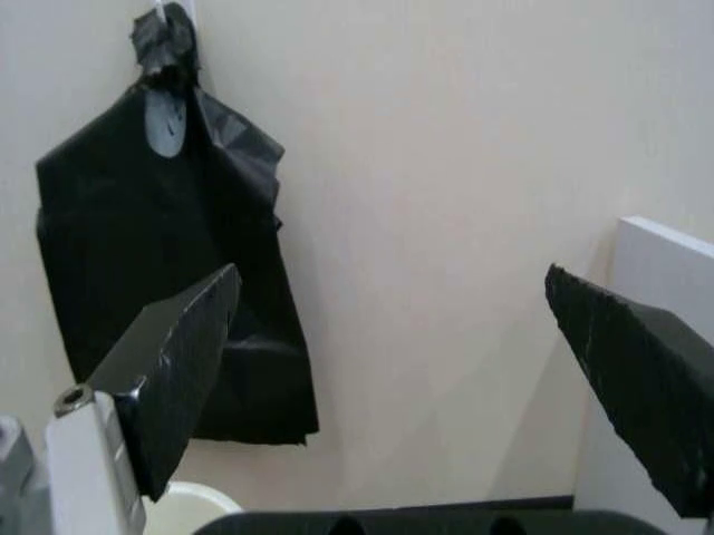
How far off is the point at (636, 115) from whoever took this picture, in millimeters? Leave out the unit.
469

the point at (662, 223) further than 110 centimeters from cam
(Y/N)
N

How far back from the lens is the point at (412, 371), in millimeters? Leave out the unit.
553

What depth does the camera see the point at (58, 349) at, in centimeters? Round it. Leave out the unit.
53

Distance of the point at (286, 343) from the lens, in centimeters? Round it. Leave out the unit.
43

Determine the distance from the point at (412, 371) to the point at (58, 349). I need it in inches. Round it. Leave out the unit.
21

